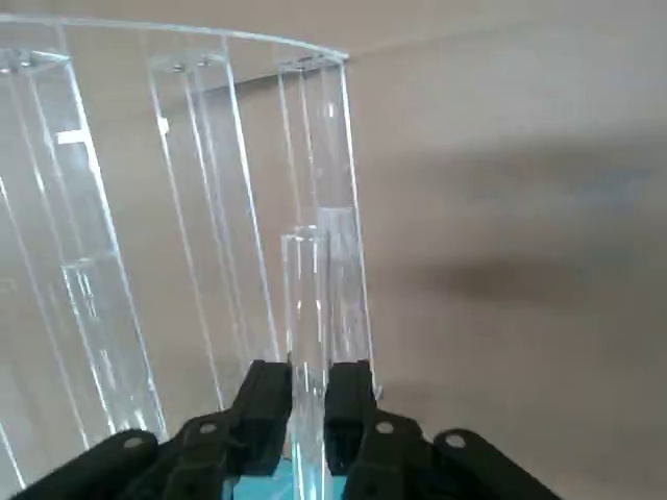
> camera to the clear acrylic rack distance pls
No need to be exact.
Around 45 cm
